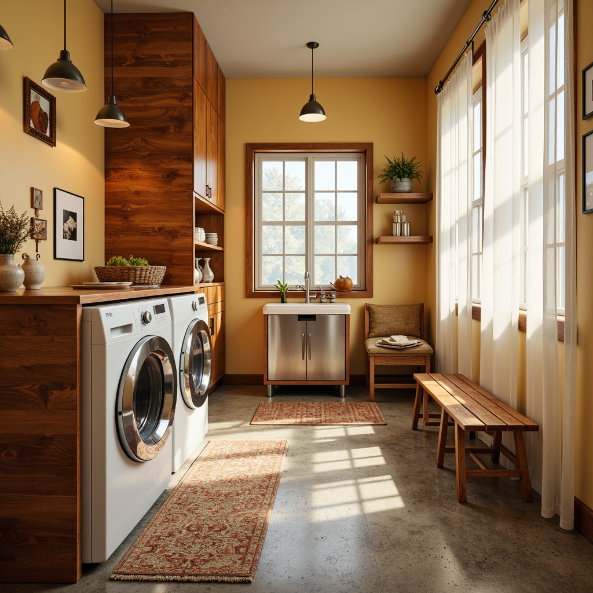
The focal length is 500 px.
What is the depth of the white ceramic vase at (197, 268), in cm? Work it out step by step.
Edge pixels: (197, 257), (197, 283)
Physical span ≈ 21.9 cm
Span in the image = 283 - 257 = 26 px
Distance = focal length × physical span / span in the image = 500 × 21.9 / 26 = 421.2 cm
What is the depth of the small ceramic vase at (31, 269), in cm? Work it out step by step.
Edge pixels: (26, 253), (31, 289)
Physical span ≈ 15.6 cm
Span in the image = √((31 - 26)² + (289 - 253)²) = 36 px
Distance = focal length × physical span / span in the image = 500 × 15.6 / 36 = 216.7 cm
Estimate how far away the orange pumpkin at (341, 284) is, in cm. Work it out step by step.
Edge pixels: (332, 283), (353, 283)
Physical span ≈ 19.7 cm
Span in the image = 353 - 332 = 21 px
Distance = focal length × physical span / span in the image = 500 × 19.7 / 21 = 469.0 cm
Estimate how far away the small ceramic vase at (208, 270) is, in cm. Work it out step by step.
Edge pixels: (209, 257), (207, 282)
Physical span ≈ 22.5 cm
Span in the image = √((209 - 207)² + (282 - 257)²) = 25 px
Distance = focal length × physical span / span in the image = 500 × 22.5 / 25 = 450.0 cm
